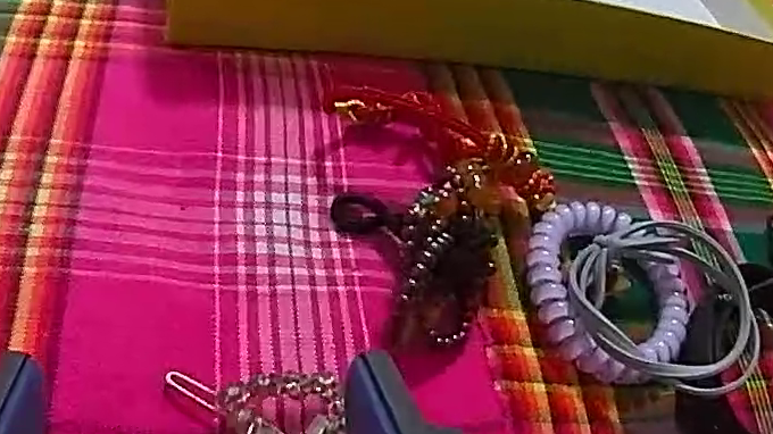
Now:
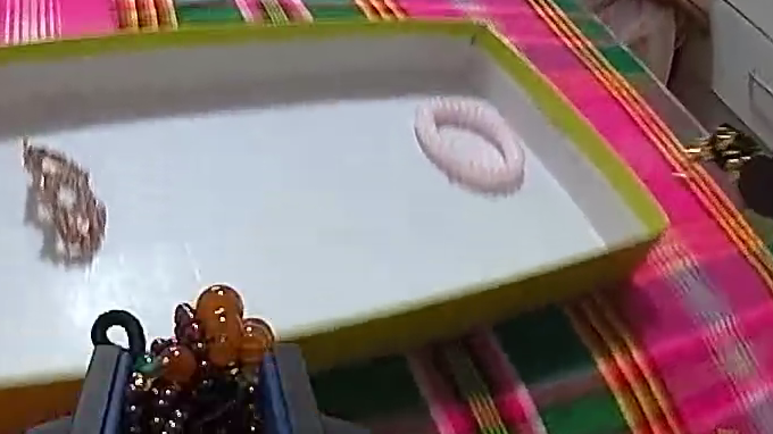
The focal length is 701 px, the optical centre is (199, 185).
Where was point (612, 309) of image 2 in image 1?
[763, 121]
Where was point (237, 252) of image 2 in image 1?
out of view
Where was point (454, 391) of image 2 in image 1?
[629, 119]
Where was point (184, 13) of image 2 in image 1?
out of view
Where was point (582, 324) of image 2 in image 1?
[738, 119]
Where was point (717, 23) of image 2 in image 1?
out of view
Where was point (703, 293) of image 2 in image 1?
out of view
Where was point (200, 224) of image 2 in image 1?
out of view
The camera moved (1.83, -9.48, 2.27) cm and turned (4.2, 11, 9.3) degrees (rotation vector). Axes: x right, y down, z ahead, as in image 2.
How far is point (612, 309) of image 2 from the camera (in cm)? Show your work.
In image 1: (763, 121)
Lens distortion: too large to triangulate
Estimated depth ≈ 24.6 cm
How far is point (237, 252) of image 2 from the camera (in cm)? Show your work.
In image 1: out of view, so can't triangulate
Estimated depth ≈ 24.6 cm
